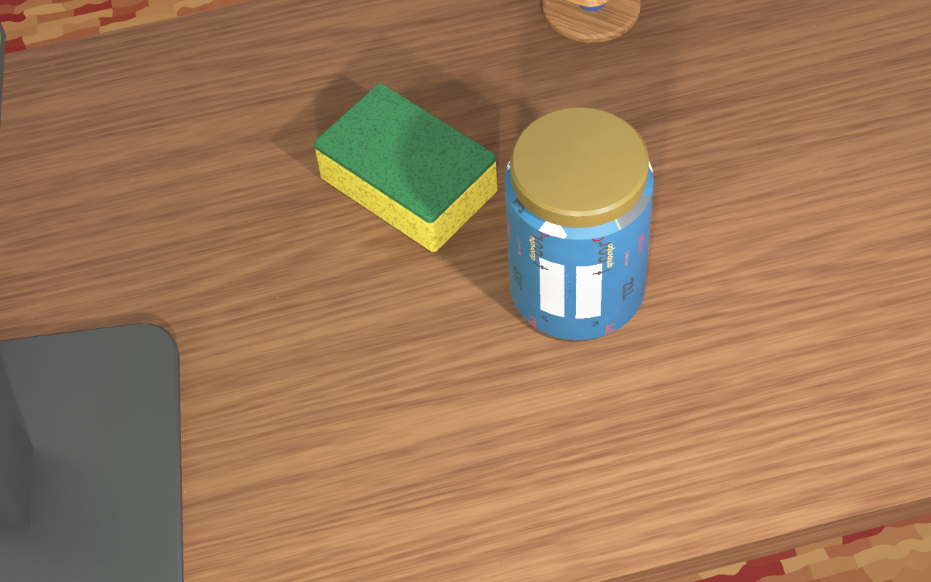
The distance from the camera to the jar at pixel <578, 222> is 92 cm.
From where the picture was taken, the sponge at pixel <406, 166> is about 106 cm away.
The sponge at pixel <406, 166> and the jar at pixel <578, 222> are 18 cm apart.
